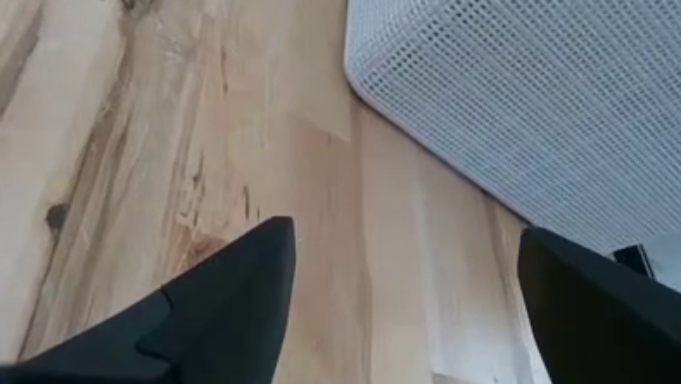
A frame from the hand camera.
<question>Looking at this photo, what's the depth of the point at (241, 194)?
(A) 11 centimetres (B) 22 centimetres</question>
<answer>(B) 22 centimetres</answer>
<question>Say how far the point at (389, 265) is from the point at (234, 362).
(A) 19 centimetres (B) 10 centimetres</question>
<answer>(A) 19 centimetres</answer>
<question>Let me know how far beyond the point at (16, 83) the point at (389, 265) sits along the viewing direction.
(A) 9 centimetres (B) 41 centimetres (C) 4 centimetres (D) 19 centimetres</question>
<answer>(A) 9 centimetres</answer>
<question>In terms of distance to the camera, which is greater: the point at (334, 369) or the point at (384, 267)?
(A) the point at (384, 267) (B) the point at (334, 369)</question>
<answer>(A) the point at (384, 267)</answer>
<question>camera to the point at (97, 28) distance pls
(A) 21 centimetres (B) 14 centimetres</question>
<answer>(A) 21 centimetres</answer>
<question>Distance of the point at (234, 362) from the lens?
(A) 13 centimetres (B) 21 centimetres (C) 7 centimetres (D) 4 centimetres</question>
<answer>(C) 7 centimetres</answer>
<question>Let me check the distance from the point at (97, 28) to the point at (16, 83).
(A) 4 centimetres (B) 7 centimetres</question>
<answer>(A) 4 centimetres</answer>
